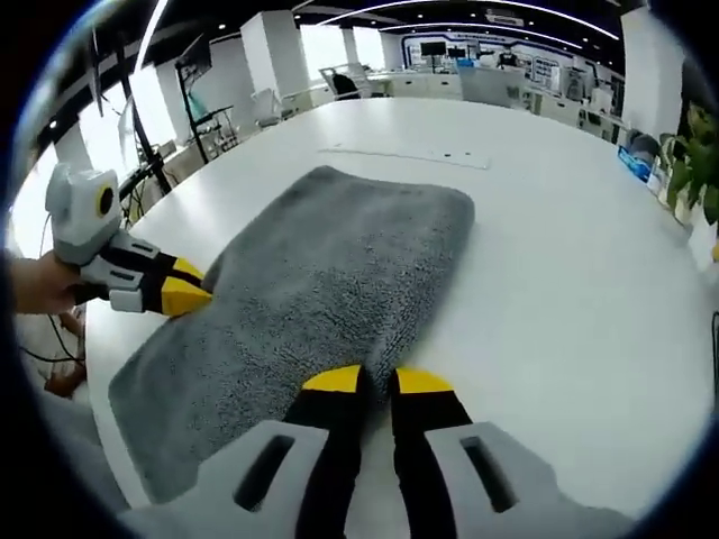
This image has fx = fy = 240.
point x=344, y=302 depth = 14.0 centimeters
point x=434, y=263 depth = 14.9 centimeters
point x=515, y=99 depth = 146.9 centimeters
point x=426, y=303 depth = 13.7 centimeters
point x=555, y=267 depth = 15.3 centimeters
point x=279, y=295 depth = 15.2 centimeters
